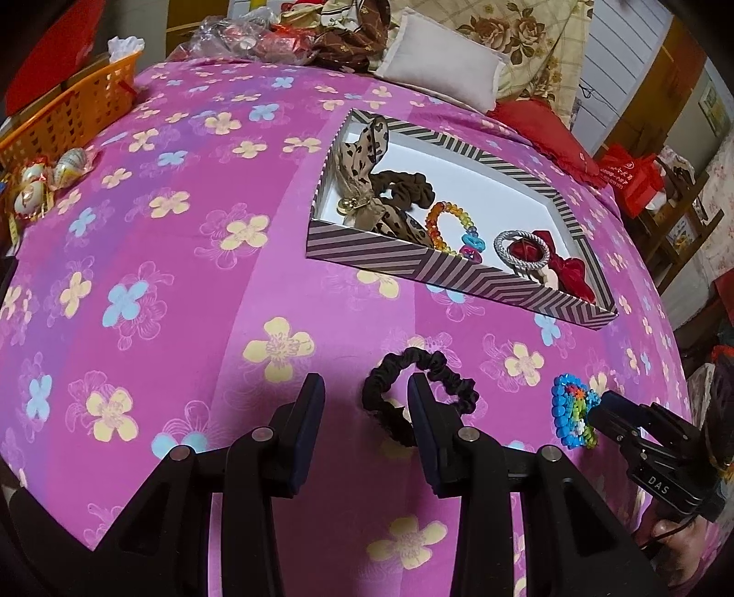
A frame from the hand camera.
Q1. How far back from the lens is the surface at [337, 506]?
A1. Its depth is about 12.1 cm.

Q2. Does the surface at [579, 399] sit beyond the 10 cm mark from the camera? Yes or no?
A2. yes

Q3. Given the surface at [232, 285] and the surface at [432, 468], return the one farther from the camera.
A3. That would be the surface at [232, 285].

Q4. closest to cam between the surface at [551, 239] and the surface at [372, 343]?
A4. the surface at [372, 343]

